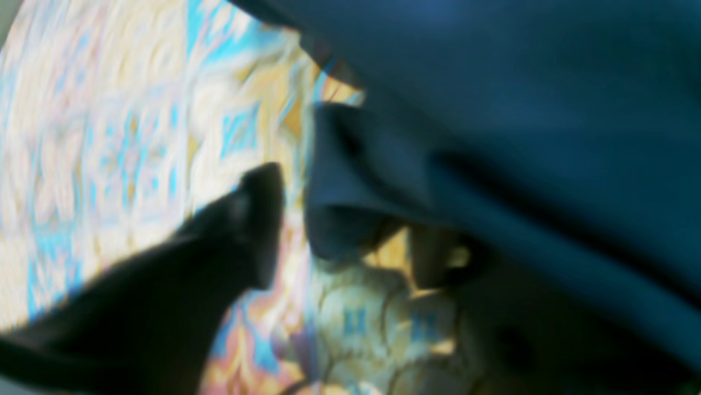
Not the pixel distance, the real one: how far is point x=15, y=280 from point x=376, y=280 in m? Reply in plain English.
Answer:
About 0.302 metres, straight-line.
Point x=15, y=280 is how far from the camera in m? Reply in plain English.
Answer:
0.230 metres from the camera.
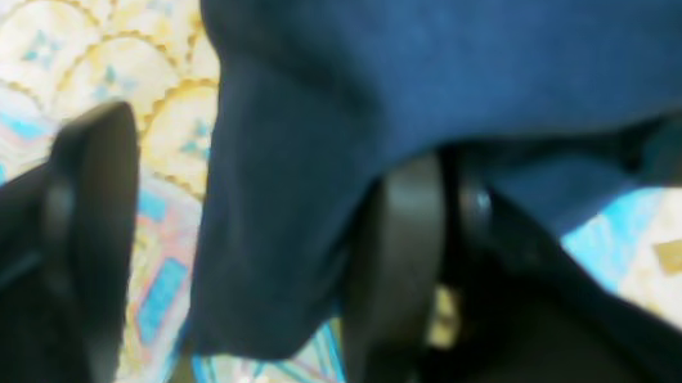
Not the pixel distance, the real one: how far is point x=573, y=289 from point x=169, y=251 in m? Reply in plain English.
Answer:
About 0.122 metres, straight-line.
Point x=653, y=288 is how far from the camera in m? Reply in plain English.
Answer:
0.168 metres from the camera.
